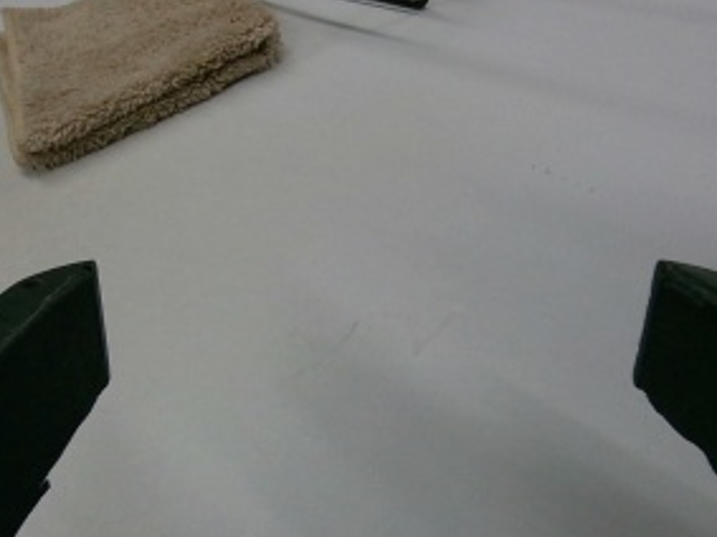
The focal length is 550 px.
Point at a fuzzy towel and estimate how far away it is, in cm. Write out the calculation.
Pixel: (107, 59)
Opposite edges: (0, 98), (260, 5)
Span in the image = sqrt((260 - 0)^2 + (98 - 5)^2) = 276 px
True span ≈ 13.2 cm
Distance from the camera = focal length * true span / span in the image = 550 * 13.2 / 276 = 26.3 cm
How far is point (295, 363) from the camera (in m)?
0.148
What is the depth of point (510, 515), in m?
0.114
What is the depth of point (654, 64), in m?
0.197
